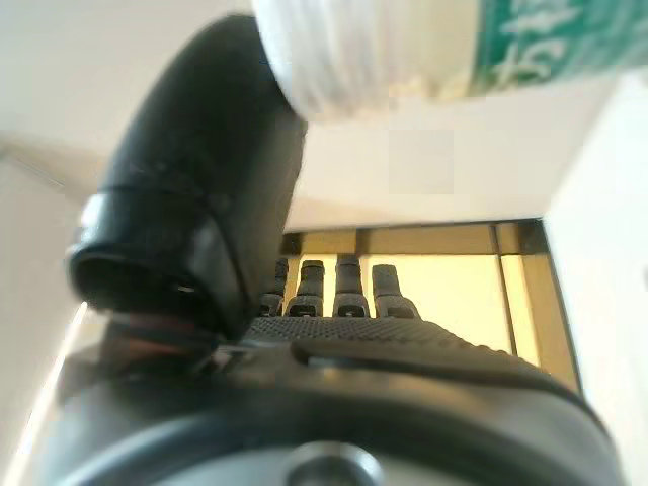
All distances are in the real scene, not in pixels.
Question: How much distance lies between point (x=343, y=129) and point (x=516, y=324), point to point? Roughly is fine.
Answer: 0.42 m

Question: Less than 0.23 m from the camera: is that where point (x=294, y=228) is? (yes/no)
Answer: no

Question: Can you tell me which is farther away, point (x=516, y=258) or point (x=343, y=129)?
Answer: point (x=516, y=258)

Question: Find the real distance, not the image one, between point (x=297, y=212) and point (x=516, y=258). Roughly is fine.
Answer: 0.39 m

